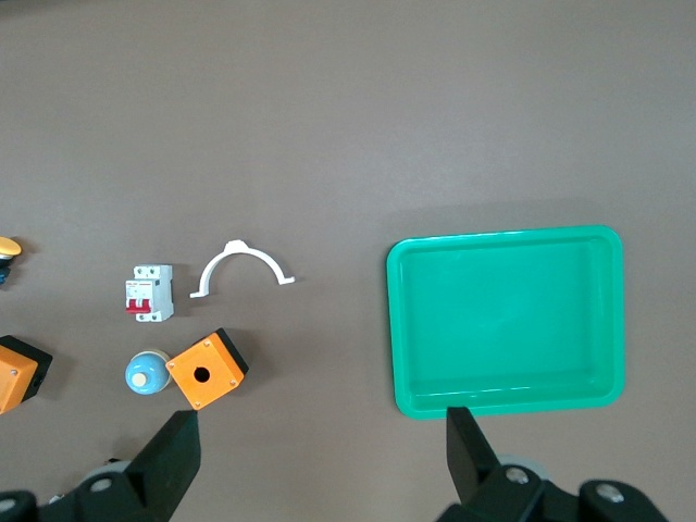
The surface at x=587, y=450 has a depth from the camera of 0.638 m.
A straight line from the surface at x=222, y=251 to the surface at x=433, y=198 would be 0.316 m long.
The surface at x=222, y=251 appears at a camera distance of 0.615 m.
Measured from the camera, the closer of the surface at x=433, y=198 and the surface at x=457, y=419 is the surface at x=457, y=419.
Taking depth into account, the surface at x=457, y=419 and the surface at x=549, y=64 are 0.610 m apart.
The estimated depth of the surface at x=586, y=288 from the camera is 0.615 m.
